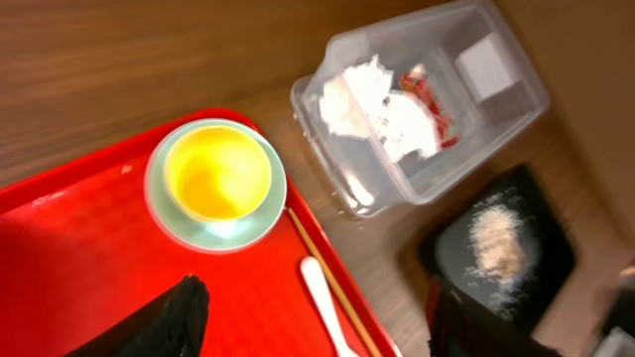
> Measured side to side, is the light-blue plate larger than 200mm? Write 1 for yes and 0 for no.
0
